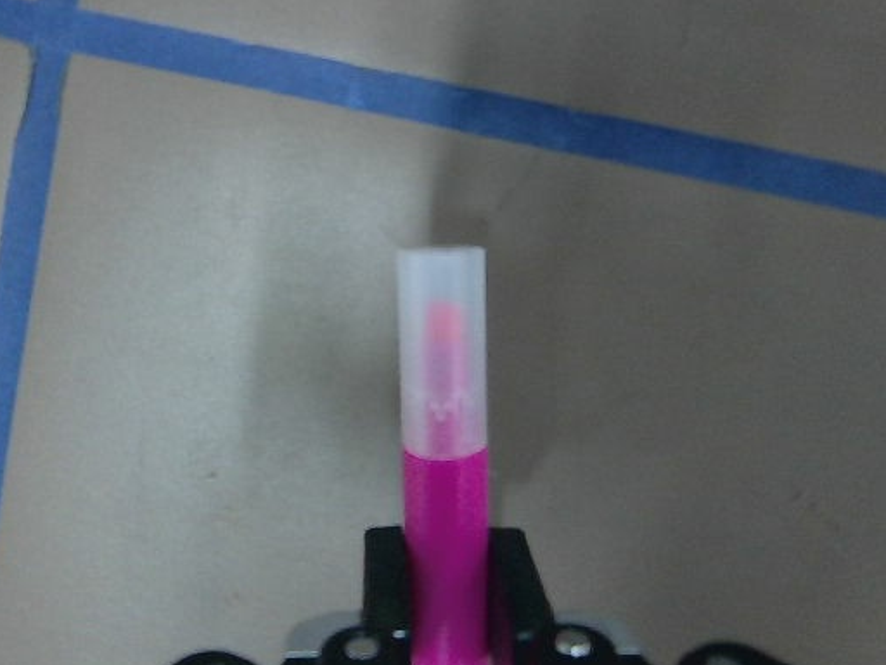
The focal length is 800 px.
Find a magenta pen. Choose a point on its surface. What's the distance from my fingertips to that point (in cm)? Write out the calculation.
Where the fingertips would meet: at (444, 578), depth ≈ 16.0 cm
Magenta pen: at (440, 277), depth ≈ 14.3 cm
Forward = object depth - fingertip depth = 14.3 - 16.0 = -1.7 cm
Right of the fingertips ≈ -0.2 cm
Down from the fingertips ≈ -6.0 cm
Straight-line distance = sqrt(forward^2 + right^2 + down^2) = sqrt((-1.7)^2 + (-0.2)^2 + (-6.0)^2) = 6.2 cm
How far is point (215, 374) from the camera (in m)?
0.20
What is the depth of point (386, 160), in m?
0.19
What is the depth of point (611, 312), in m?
0.19
